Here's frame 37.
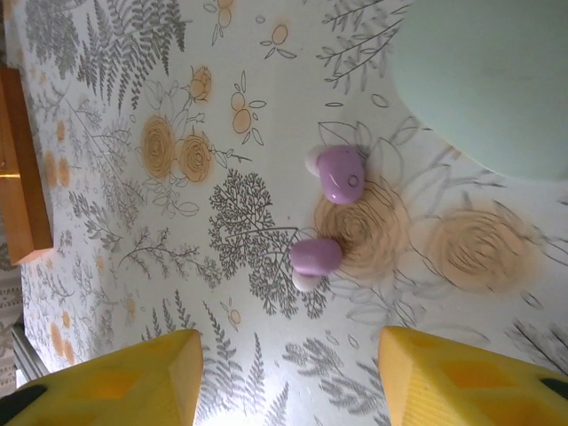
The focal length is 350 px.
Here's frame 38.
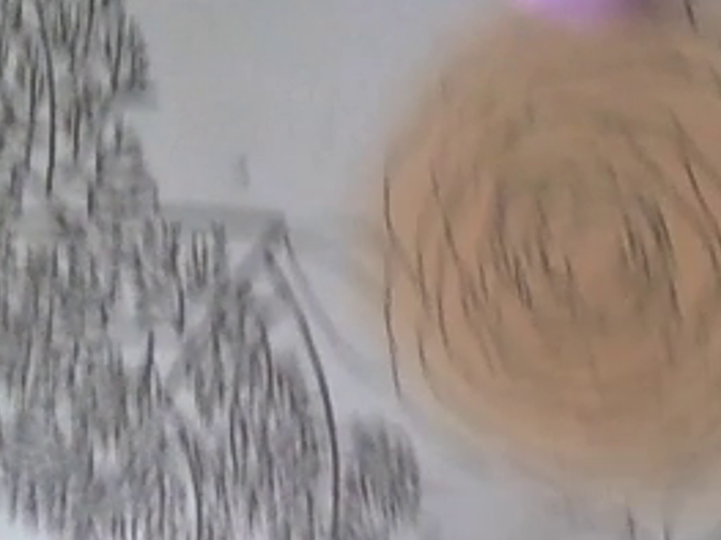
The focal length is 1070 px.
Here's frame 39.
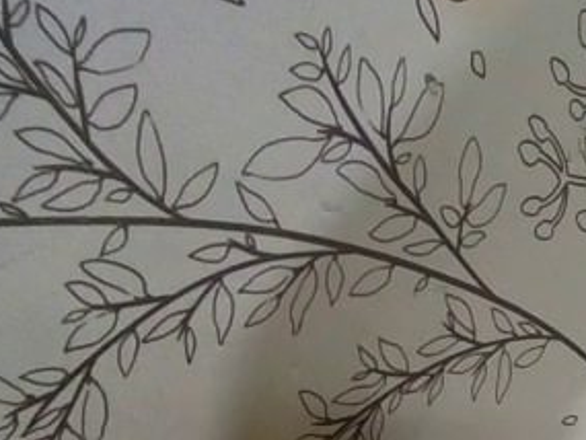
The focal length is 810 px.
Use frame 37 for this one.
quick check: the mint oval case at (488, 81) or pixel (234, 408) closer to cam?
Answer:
mint oval case at (488, 81)
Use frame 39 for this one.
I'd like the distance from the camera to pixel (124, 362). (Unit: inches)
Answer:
3.1
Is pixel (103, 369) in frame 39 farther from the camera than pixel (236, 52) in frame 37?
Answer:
no
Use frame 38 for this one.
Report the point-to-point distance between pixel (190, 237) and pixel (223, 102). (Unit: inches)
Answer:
0.5
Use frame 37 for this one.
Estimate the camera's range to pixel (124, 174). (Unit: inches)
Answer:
10.0
